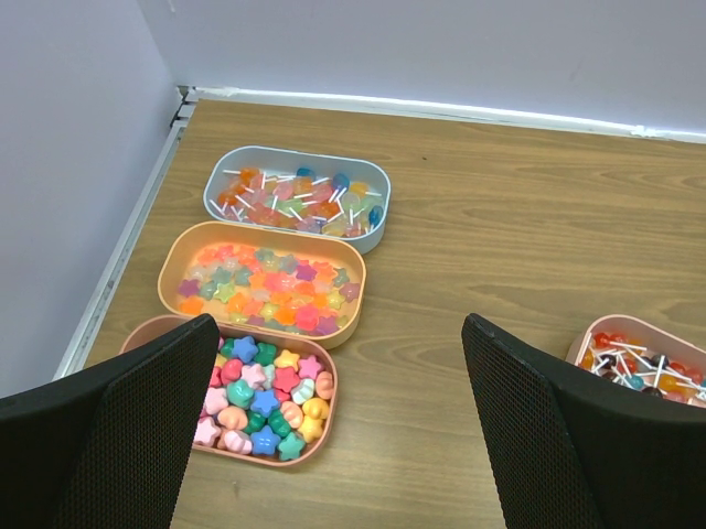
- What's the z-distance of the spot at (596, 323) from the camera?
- About 14.7 in.
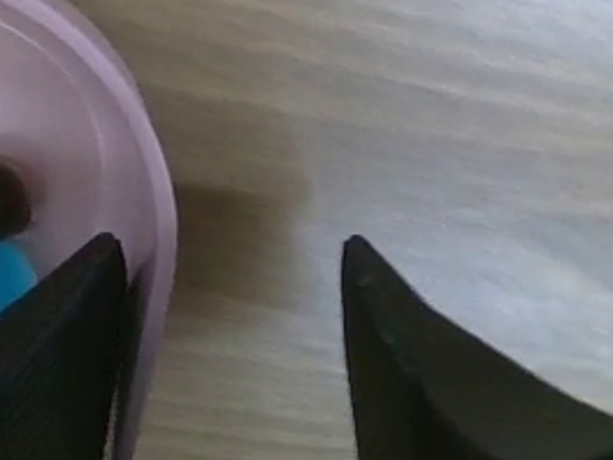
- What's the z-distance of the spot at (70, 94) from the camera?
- About 5.9 in.
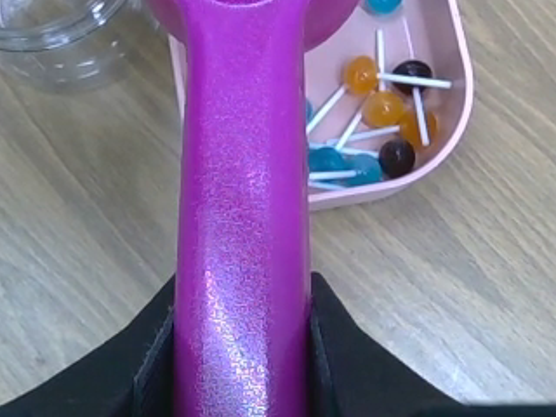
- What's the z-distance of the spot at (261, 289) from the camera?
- About 4.3 in.
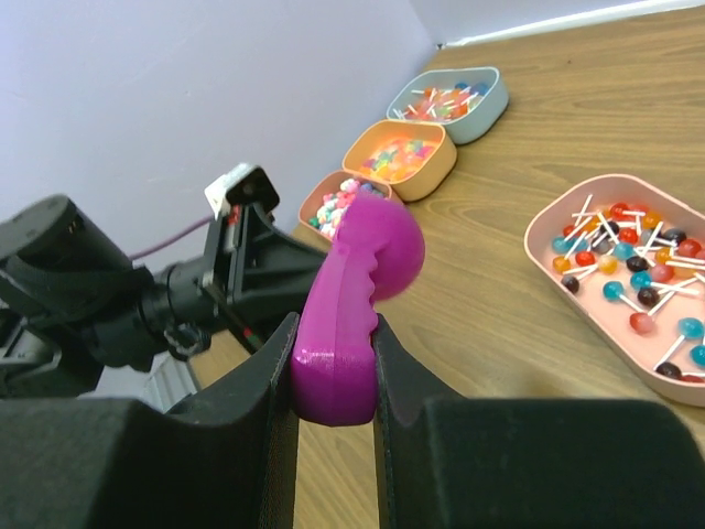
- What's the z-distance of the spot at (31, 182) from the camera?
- About 22.8 in.
